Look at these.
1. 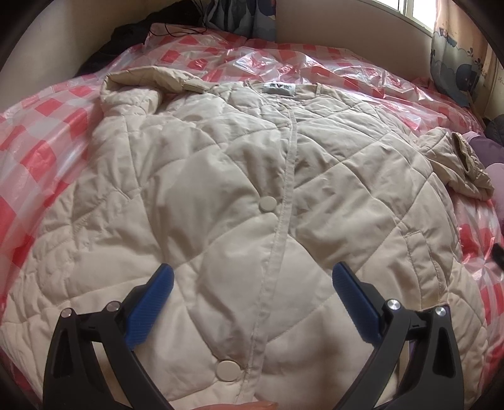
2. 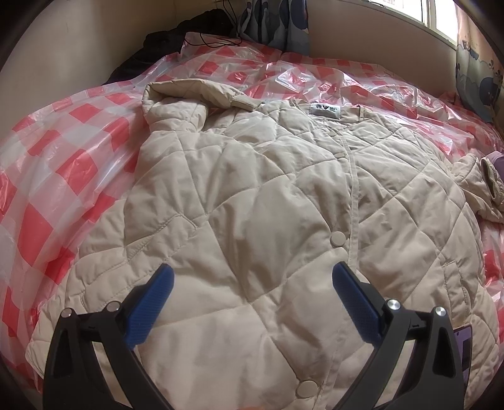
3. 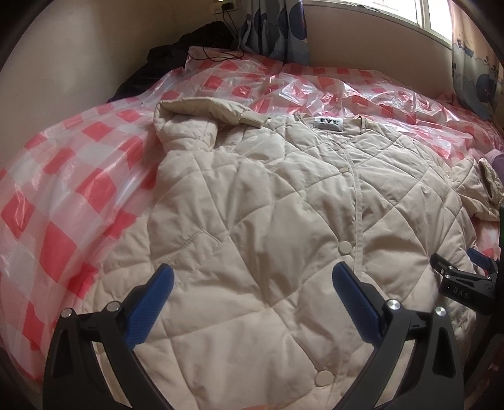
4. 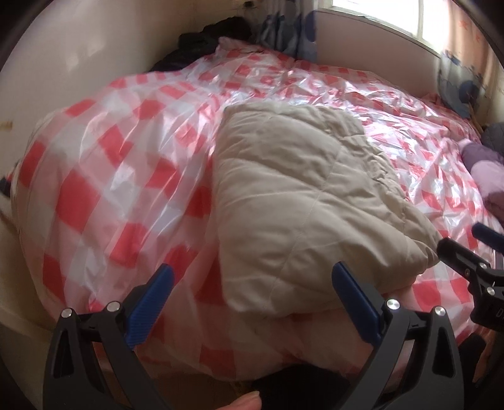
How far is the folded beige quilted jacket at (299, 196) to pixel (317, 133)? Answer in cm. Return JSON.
{"value_cm": 9.6}
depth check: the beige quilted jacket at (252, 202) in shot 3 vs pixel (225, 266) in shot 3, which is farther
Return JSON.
{"value": "beige quilted jacket at (252, 202) in shot 3"}
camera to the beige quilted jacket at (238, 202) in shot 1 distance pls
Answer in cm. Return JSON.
{"value_cm": 16.1}
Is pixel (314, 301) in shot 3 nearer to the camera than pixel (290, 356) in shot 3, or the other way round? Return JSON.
{"value": "pixel (290, 356) in shot 3"}
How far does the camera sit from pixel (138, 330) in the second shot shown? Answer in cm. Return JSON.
{"value_cm": 6.2}
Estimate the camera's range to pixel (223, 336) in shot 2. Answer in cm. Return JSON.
{"value_cm": 11.1}
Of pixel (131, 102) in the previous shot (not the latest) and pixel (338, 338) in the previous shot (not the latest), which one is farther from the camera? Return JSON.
{"value": "pixel (131, 102) in the previous shot (not the latest)"}
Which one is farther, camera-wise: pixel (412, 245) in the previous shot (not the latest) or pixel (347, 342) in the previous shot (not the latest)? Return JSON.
{"value": "pixel (412, 245) in the previous shot (not the latest)"}
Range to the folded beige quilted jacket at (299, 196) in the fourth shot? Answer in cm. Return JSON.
{"value_cm": 16.2}
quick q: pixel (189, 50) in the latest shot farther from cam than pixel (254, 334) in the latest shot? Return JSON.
{"value": true}
